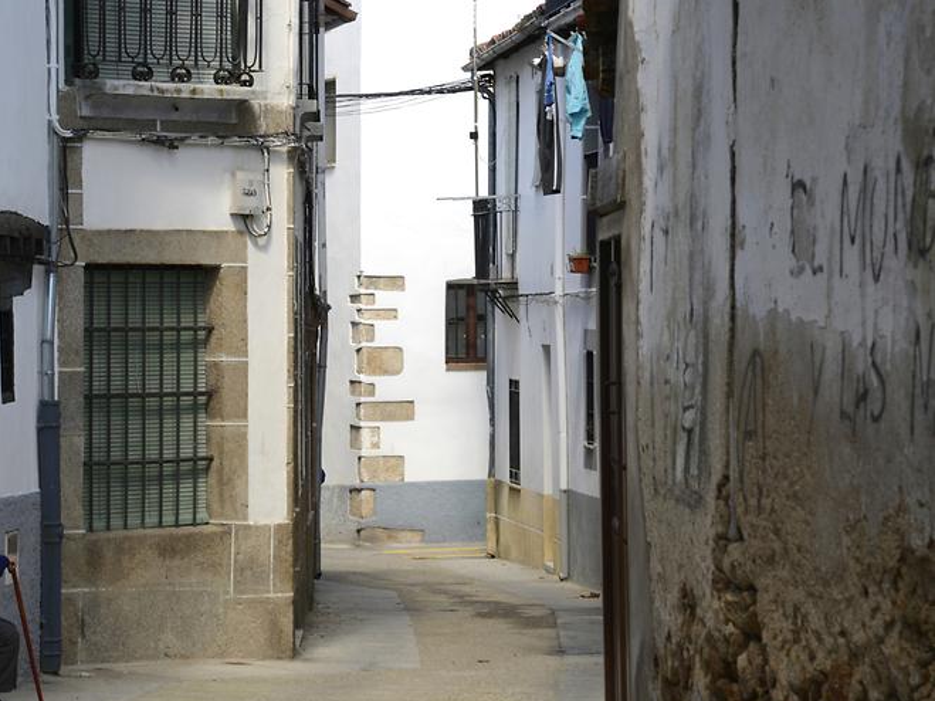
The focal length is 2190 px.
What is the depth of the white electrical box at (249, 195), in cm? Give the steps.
Edges: (247, 171), (247, 215)
Real size ≈ 32.7 cm
Apparent size = 215 - 171 = 44 px
Distance = focal length * real size / apparent size = 2190 * 32.7 / 44 = 1627.6 cm
